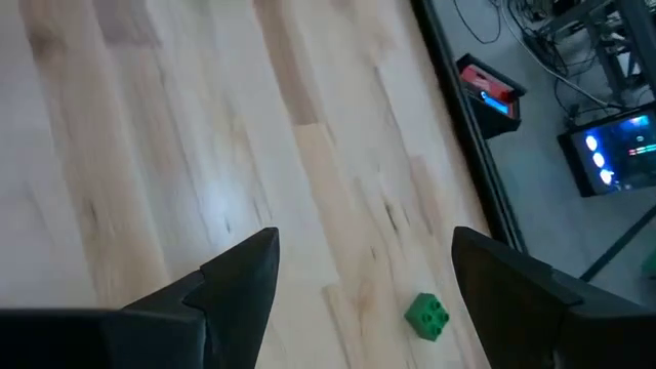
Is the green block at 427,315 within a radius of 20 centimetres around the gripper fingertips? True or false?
false
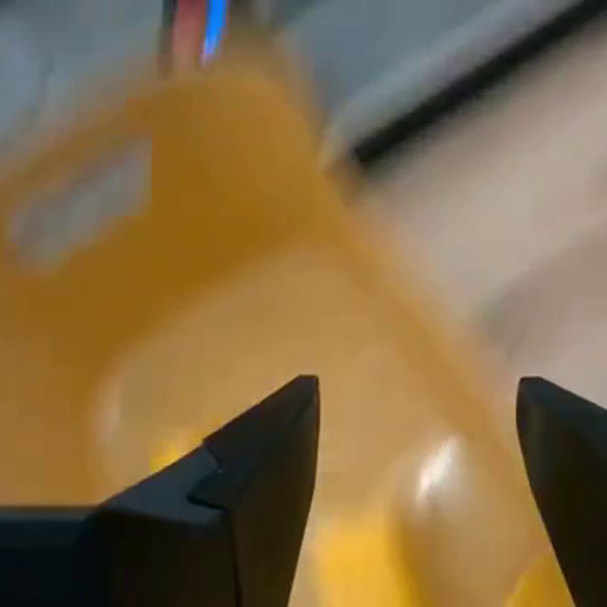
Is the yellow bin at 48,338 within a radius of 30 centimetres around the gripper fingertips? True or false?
true
